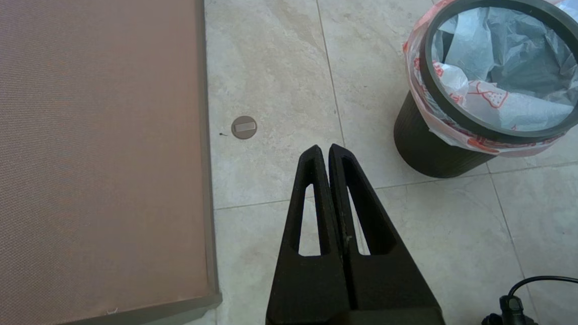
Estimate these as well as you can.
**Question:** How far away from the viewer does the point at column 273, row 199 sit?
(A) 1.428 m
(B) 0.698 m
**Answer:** (B)

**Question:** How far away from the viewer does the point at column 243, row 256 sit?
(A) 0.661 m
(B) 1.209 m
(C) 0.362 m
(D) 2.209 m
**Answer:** (A)

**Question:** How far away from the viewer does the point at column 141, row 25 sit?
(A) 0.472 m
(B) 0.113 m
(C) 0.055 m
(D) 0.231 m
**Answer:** (A)

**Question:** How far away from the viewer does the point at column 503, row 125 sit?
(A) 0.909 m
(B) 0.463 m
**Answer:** (B)

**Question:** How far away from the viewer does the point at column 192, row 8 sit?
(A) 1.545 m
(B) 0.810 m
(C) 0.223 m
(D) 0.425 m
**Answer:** (B)

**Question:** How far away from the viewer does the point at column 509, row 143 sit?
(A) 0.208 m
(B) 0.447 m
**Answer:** (B)

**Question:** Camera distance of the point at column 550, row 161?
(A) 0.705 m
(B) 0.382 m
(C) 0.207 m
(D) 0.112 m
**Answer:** (A)

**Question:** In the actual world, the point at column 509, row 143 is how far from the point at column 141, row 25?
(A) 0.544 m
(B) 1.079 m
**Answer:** (A)

